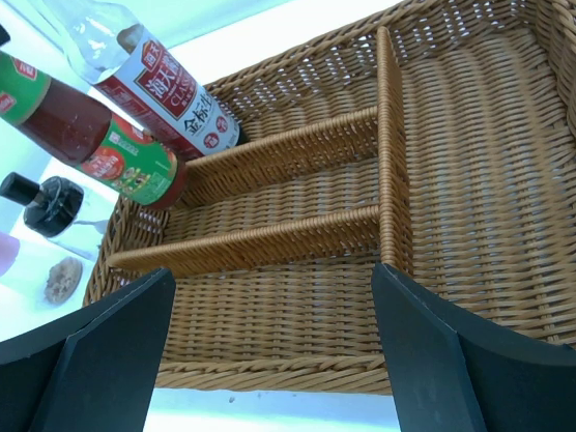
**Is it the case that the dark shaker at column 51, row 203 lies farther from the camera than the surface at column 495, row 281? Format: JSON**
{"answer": true}

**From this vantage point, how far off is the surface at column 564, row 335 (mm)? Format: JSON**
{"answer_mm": 213}

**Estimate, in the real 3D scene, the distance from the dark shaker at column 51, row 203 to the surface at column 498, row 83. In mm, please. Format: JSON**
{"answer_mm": 400}

